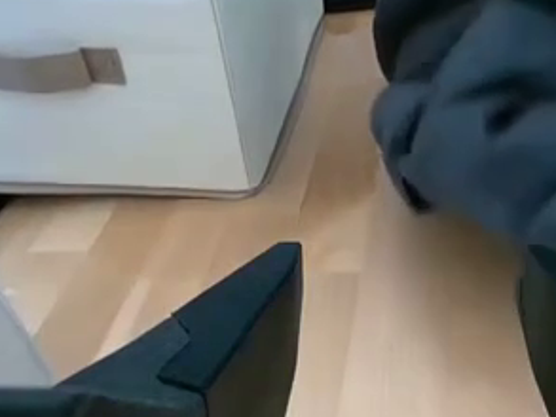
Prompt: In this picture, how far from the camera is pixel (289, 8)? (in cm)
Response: 50.6 cm

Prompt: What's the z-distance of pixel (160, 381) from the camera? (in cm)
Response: 6.3 cm

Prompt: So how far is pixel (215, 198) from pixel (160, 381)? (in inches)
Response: 15.4 in

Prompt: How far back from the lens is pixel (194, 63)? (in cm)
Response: 37.6 cm

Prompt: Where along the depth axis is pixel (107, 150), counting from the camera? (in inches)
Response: 17.3 in

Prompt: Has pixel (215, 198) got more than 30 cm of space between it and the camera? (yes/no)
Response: yes

